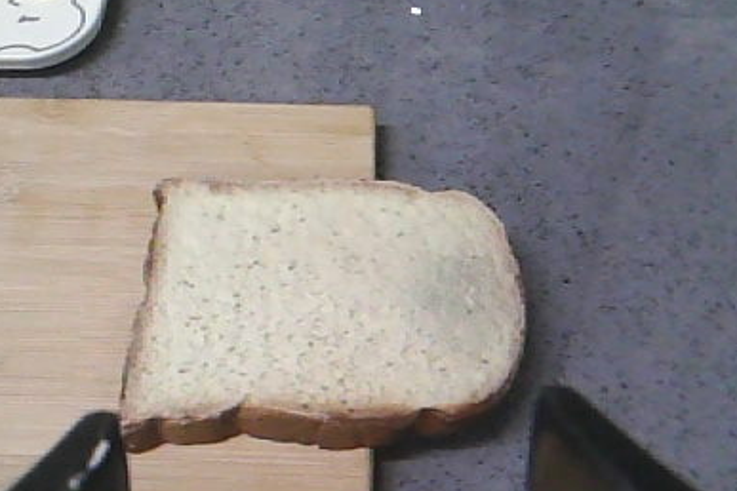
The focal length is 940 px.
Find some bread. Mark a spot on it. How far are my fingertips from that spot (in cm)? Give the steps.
Where the fingertips would meet: at (341, 471), depth ≈ 11.7 cm
Bread: at (326, 313), depth ≈ 33.3 cm
Forward = object depth − fingertip depth = 33.3 − 11.7 = 21.6 cm
Right of the fingertips ≈ 0.0 cm
Down from the fingertips ≈ 0.3 cm
Total distance = √(forward² + right² + down²) = √(21.6² + 0.0² + 0.3²) = 21.6 cm
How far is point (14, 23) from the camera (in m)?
0.486
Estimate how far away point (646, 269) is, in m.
0.379
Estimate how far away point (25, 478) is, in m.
0.096
